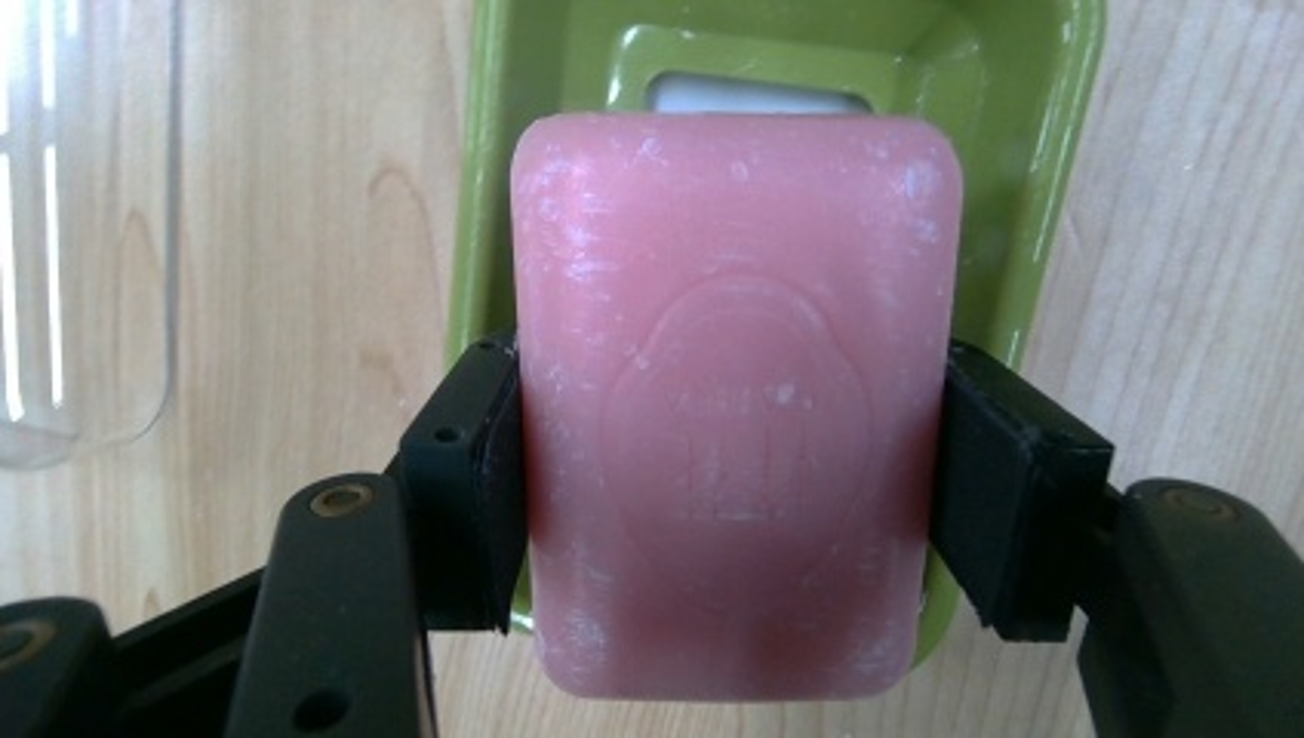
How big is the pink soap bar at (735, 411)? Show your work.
Physical size ≈ 7.2 cm
Endpoints: (735, 118), (735, 699)
Size in the image = 699 − 118 = 581 px
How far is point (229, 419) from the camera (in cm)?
16.4
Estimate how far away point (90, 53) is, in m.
0.150
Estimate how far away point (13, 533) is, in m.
0.179
